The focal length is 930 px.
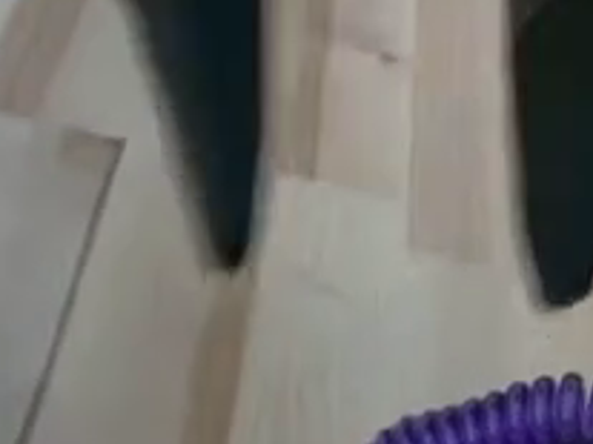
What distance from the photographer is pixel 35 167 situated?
287 mm

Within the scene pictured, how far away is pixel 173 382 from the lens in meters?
0.247

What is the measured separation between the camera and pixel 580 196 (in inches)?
4.45

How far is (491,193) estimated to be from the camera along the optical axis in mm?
317

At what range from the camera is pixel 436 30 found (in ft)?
1.230

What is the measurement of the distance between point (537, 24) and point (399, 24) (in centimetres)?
24.0

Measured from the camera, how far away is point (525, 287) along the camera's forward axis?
0.954 feet

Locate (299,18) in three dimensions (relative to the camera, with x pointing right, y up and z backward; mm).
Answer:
(3, 74, -360)

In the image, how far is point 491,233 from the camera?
0.997 ft

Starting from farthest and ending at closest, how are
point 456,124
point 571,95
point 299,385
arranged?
point 456,124 > point 299,385 > point 571,95

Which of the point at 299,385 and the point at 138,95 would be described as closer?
the point at 299,385

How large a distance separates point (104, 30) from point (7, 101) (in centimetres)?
4.6

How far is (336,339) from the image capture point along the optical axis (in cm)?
26.5

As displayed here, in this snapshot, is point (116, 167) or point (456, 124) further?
point (456, 124)

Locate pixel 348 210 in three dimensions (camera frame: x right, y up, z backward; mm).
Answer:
(17, 4, -299)

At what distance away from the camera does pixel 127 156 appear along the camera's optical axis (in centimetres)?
29.7

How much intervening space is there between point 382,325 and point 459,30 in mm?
157

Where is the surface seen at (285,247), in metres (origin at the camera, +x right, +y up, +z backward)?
(-0.002, -0.008, -0.284)

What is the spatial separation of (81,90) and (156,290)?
79mm

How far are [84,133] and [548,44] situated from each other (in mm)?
195

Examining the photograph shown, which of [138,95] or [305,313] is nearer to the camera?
[305,313]

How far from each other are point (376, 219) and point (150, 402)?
9.5 centimetres

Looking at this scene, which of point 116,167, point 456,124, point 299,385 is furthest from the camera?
point 456,124
